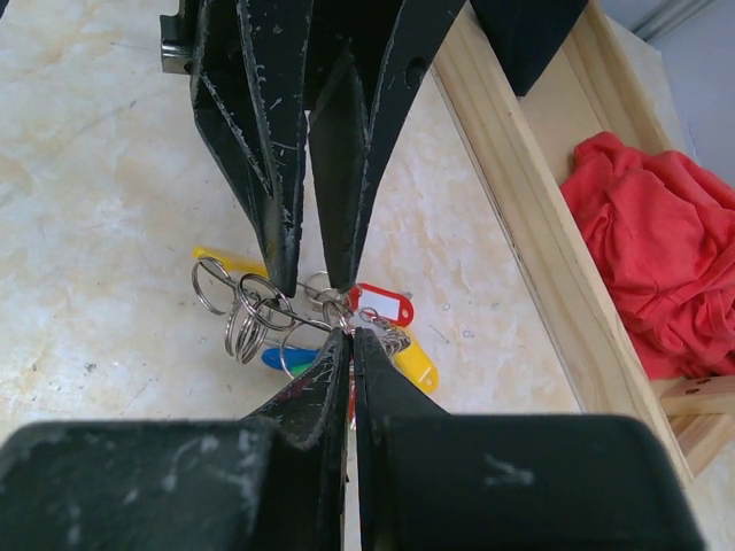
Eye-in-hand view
1. What is the distance between the camera and pixel <82, 77>?
approx. 0.249 m
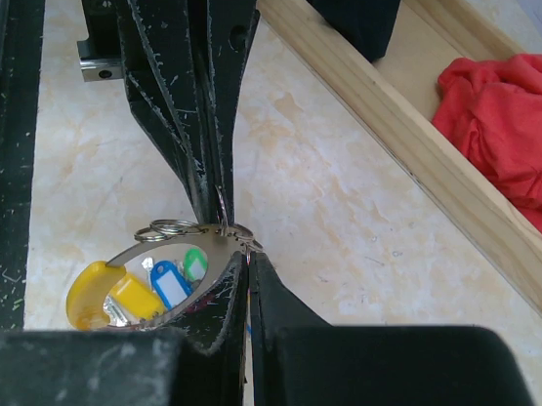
2. What is the distance between the camera and pixel <41, 49>?
approx. 0.381 m
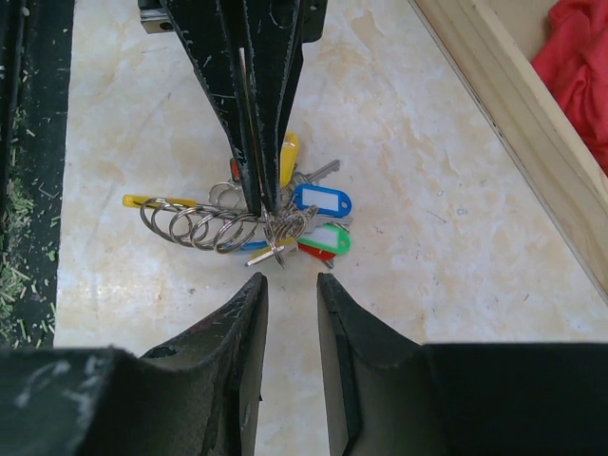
3. What is the distance between the camera and pixel <582, 186>?
approx. 0.300 m
